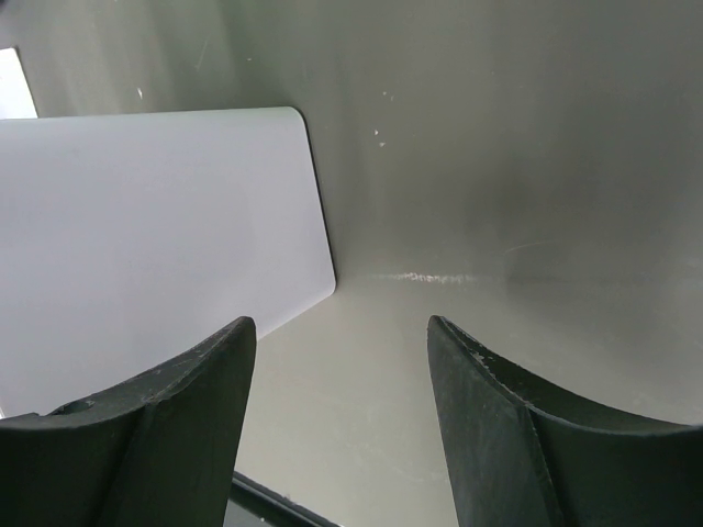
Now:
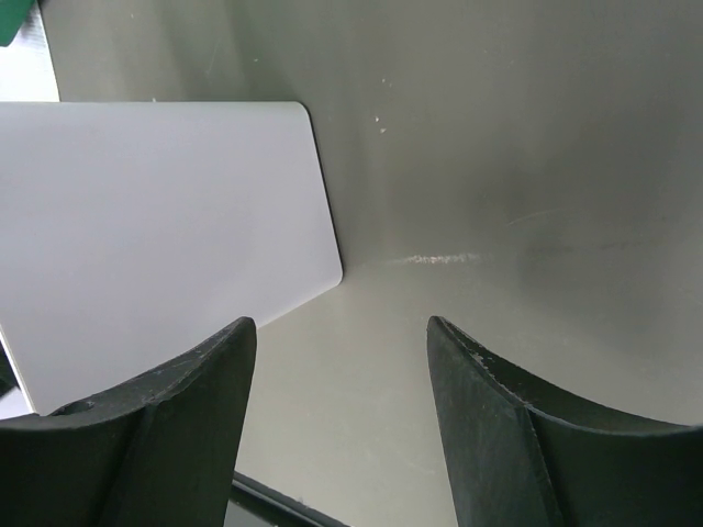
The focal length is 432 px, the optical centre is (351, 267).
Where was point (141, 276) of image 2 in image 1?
[129, 302]
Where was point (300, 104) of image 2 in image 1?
[295, 110]
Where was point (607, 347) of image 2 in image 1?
[602, 375]
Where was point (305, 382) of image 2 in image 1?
[295, 386]
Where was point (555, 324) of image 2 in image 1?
[550, 349]
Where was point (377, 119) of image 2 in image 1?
[376, 132]
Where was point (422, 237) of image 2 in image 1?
[419, 254]
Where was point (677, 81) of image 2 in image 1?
[689, 120]
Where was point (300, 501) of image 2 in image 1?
[287, 497]
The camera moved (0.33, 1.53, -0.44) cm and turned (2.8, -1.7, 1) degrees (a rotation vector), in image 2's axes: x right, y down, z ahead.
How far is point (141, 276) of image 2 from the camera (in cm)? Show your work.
Match in image 1: (129, 302)
Lens distortion: small
Corrected for the turn = (129, 302) rotated by (-2.8, 1.7, -1) degrees = (145, 326)
Parallax in y = 326 - 276 = 50 px
Pixels from centre = 326 - 267 = 59 px
Depth = (focal length · move down - pixels from centre · move ahead) / parallax = (432 · 1.53 - 59 · (-0.44)) / 50 = (660.96 - (-25.96)) / 50 = 686.92 / 50 = 13.7 cm
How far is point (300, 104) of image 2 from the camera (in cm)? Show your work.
Match in image 1: (295, 110)
Lens distortion: small
Corrected for the turn = (295, 110) rotated by (-2.8, 1.7, -1) degrees = (306, 135)
Parallax in y = 135 - 104 = 31 px
Pixels from centre = 135 - 267 = -132 px
Depth = (focal length · move down - pixels from centre · move ahead) / parallax = (432 · 1.53 - (-132) · (-0.44)) / 31 = (660.96 - 58.08) / 31 = 602.88 / 31 = 19.4 cm
